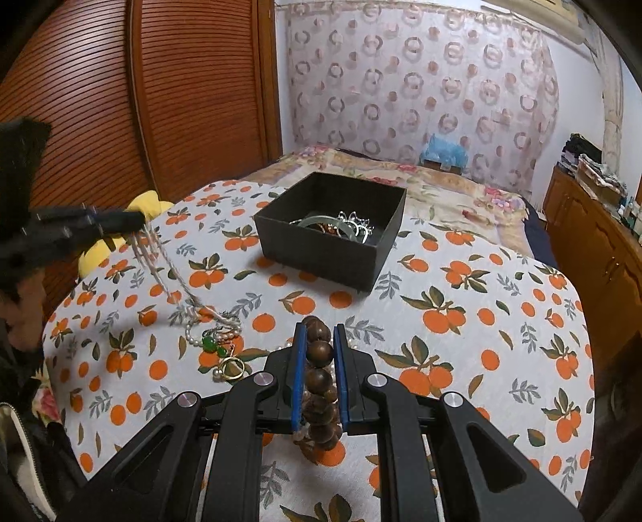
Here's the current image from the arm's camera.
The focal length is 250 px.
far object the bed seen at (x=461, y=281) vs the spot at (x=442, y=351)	the bed seen at (x=461, y=281)
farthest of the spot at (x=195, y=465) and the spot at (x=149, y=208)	the spot at (x=149, y=208)
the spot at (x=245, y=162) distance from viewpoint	1194 millimetres
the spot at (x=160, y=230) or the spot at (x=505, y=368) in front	the spot at (x=505, y=368)
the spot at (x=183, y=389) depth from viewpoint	163 millimetres
